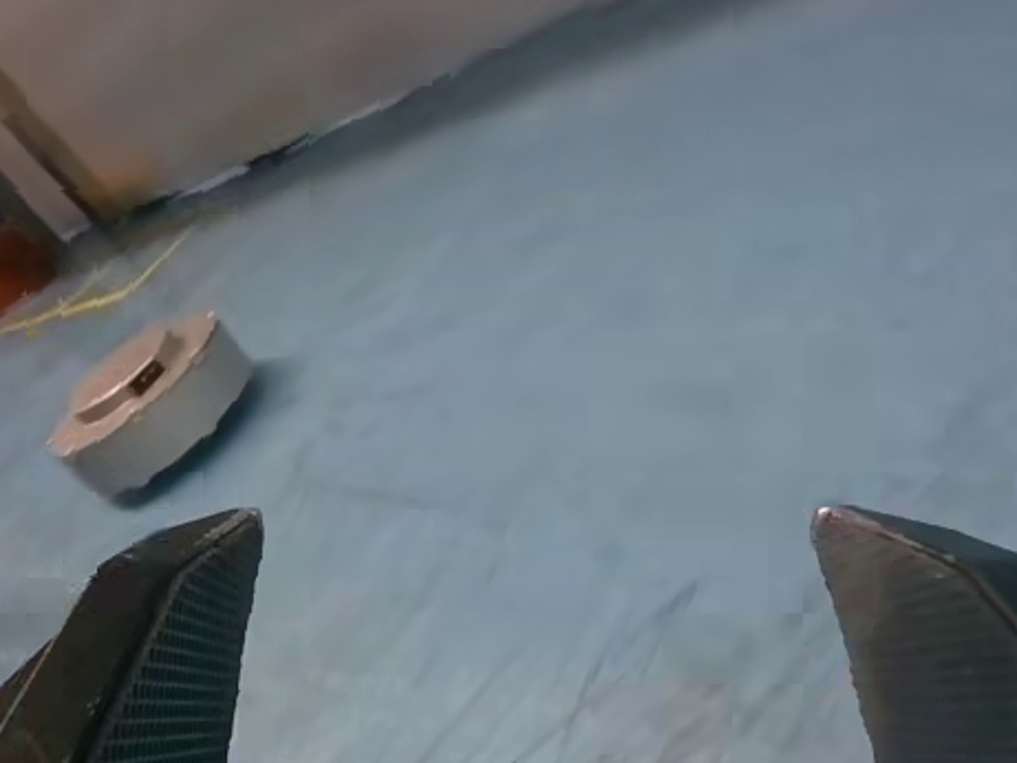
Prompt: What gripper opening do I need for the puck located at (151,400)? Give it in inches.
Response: 3.3 in

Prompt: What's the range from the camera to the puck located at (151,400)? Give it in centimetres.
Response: 33.8 cm

